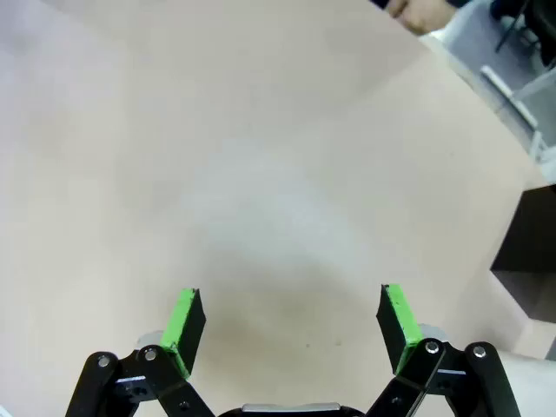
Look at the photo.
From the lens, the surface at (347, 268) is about 0.258 metres away.
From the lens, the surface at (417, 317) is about 0.263 metres away.
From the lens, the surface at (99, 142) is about 0.238 metres away.
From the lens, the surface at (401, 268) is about 0.265 metres away.
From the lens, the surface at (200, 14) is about 0.261 metres away.
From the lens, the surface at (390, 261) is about 0.264 metres away.
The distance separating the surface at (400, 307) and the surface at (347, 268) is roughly 0.147 metres.
